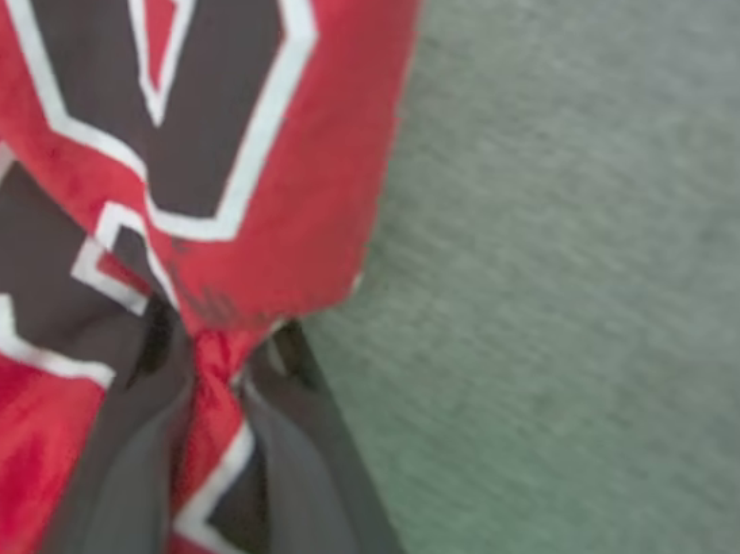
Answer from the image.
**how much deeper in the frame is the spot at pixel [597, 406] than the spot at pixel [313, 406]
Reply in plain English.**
4 cm more distance.

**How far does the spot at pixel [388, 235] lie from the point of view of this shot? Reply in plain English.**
11 cm.

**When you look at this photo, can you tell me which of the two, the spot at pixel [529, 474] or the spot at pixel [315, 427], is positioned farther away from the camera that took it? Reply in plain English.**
The spot at pixel [529, 474].

